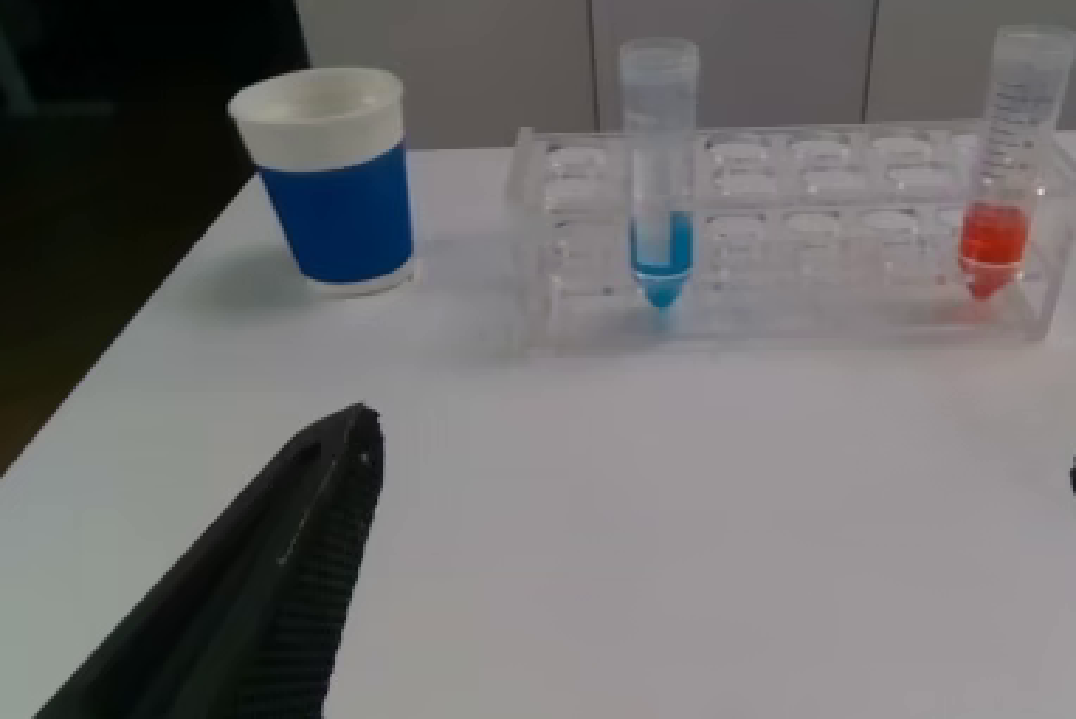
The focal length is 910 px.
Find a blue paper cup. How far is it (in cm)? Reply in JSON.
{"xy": [356, 162], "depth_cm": 41.3}
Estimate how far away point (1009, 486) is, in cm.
33.8
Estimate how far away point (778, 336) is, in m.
0.417
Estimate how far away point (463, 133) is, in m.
1.282
